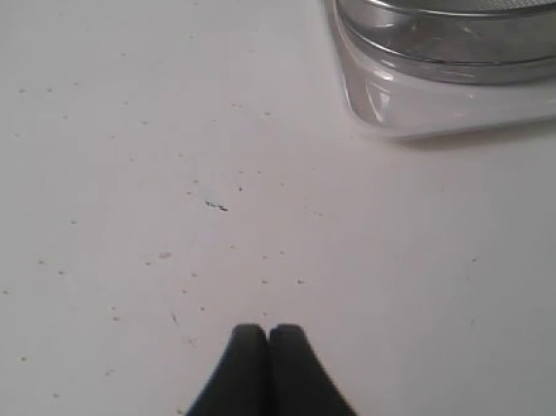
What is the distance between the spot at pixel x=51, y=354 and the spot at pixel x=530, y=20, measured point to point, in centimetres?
27.7cm
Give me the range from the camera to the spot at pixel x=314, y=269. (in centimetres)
28.6cm
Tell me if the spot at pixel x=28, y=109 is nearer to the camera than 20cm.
no
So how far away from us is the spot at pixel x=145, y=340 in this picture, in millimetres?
269mm
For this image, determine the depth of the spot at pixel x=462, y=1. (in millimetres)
419mm
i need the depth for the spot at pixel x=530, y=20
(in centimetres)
31.5cm
